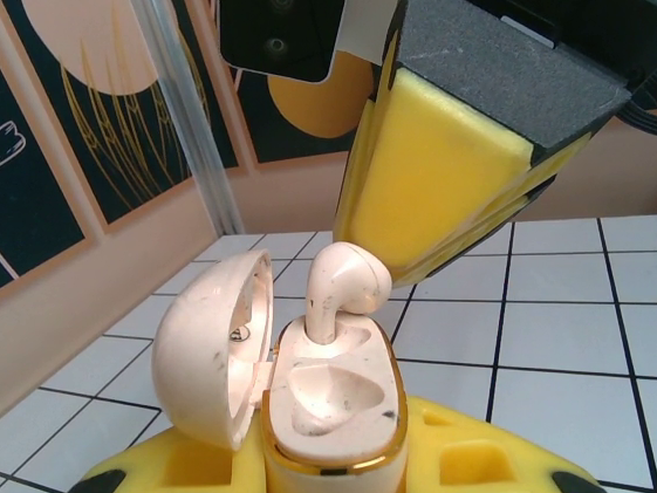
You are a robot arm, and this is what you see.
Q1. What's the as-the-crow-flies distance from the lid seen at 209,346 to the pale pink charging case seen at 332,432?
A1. Roughly 21 millimetres

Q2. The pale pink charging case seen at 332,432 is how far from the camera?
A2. Roughly 64 millimetres

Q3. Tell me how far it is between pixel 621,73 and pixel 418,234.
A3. Roughly 73 millimetres

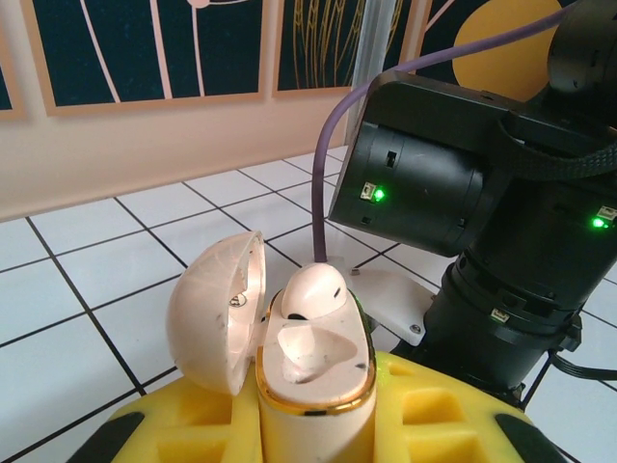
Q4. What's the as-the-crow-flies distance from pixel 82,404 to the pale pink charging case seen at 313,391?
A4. Roughly 265 millimetres

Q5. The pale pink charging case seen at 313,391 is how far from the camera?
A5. Roughly 64 millimetres

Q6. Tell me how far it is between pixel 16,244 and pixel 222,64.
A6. Roughly 373 millimetres

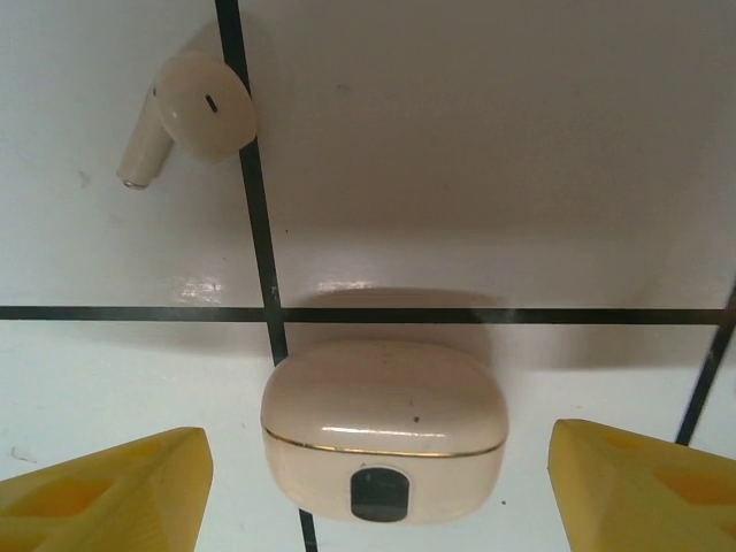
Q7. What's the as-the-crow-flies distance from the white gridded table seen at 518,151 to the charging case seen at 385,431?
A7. Roughly 59 millimetres

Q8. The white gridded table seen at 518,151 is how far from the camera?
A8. Roughly 84 millimetres

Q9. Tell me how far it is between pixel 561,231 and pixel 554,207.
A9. Roughly 5 millimetres

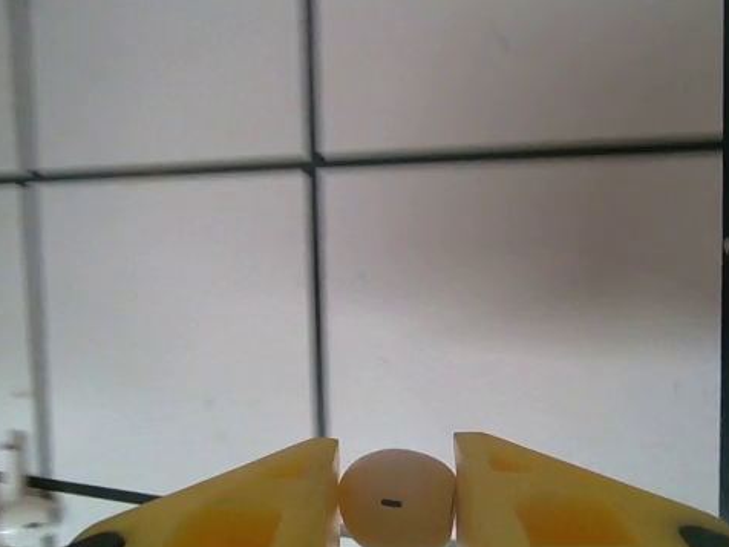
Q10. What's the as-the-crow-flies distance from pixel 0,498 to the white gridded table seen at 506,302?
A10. Roughly 185 millimetres

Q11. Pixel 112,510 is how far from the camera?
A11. Roughly 196 millimetres

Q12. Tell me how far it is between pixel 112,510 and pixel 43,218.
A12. Roughly 95 millimetres

